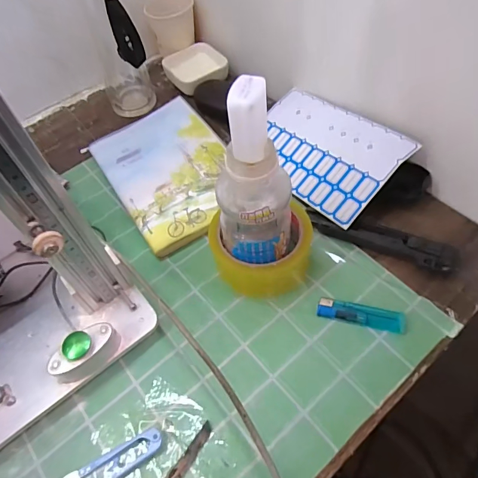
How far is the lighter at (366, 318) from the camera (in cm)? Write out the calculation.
Edge pixels: (317, 306), (405, 324)
Actual size ≈ 8.3 cm
Apparent size = √((405 - 317)² + (324 - 306)²) = 90 px
Focal length ≈ 390 px
Depth = focal length × actual size / apparent size = 390 × 8.3 / 90 = 36.0 cm
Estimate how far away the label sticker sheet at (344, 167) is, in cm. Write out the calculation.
Edge pixels: (268, 110), (382, 187)
Actual size ≈ 16.1 cm
Apparent size = √((382 - 268)² + (187 - 110)²) = 138 px
Depth = focal length × actual size / apparent size = 390 × 16.1 / 138 = 45.5 cm
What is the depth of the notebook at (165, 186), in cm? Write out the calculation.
Edge pixels: (136, 120), (205, 232)
Actual size ≈ 16.0 cm
Apparent size = √((205 - 136)² + (232 - 120)²) = 132 px
Depth = focal length × actual size / apparent size = 390 × 16.0 / 132 = 47.3 cm
